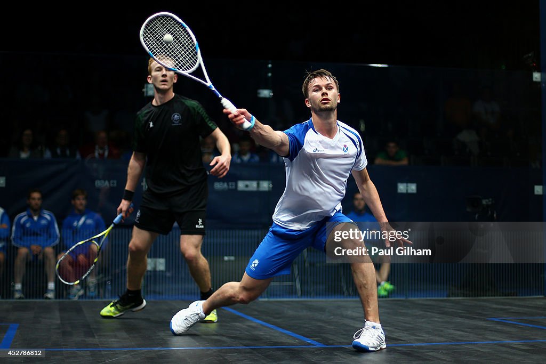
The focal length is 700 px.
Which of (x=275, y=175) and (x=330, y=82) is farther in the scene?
(x=275, y=175)

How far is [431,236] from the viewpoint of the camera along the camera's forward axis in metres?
6.37

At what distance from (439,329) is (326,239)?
1.15 m

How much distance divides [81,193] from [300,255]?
197 cm

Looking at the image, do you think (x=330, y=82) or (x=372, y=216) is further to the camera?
(x=372, y=216)

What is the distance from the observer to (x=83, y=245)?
4855 mm

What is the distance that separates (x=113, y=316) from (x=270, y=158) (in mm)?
2318

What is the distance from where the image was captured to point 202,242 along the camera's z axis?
19.9ft

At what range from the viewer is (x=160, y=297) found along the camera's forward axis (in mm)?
5949

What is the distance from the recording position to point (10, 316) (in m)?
4.56

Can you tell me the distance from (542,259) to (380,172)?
168 centimetres

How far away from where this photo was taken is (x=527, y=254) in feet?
20.8

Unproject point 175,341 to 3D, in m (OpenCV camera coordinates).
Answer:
(-0.49, 0.80, 3.49)

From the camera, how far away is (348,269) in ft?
20.5

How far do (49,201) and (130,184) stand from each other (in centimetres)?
193

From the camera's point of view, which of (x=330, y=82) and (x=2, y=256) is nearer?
(x=330, y=82)

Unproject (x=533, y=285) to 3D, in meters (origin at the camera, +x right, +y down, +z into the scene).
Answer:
(2.37, 0.95, 6.37)

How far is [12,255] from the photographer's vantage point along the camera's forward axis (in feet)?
18.9

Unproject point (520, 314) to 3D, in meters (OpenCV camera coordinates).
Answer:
(1.72, 0.92, 4.85)

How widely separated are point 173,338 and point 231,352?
51 cm

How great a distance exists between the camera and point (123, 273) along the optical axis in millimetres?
5934
